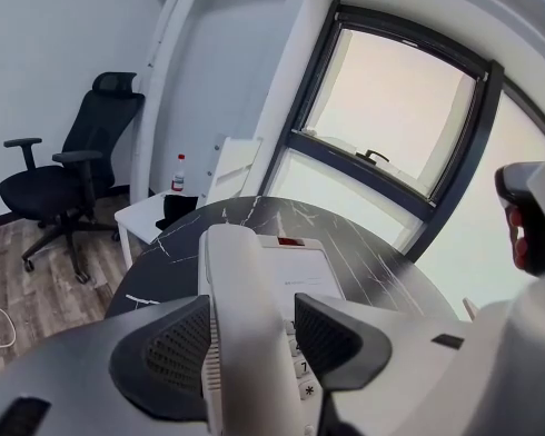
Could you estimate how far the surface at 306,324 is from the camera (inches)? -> 3.1 in
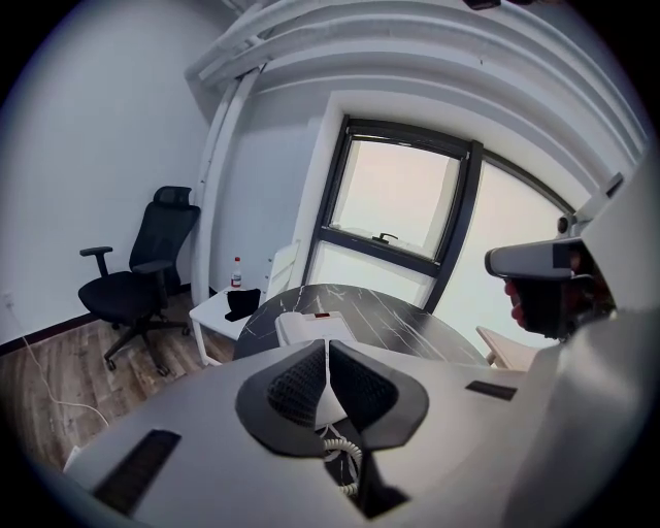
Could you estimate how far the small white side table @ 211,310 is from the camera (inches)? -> 28.4 in
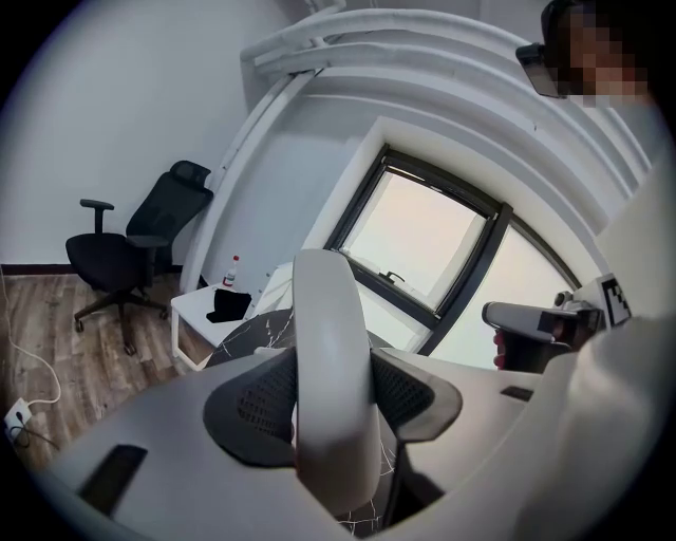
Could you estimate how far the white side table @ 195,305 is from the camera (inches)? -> 25.5 in
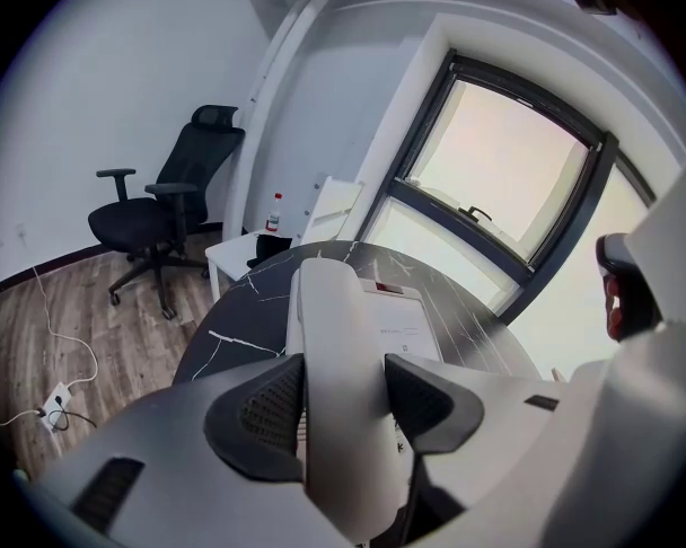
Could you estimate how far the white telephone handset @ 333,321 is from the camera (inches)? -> 4.0 in
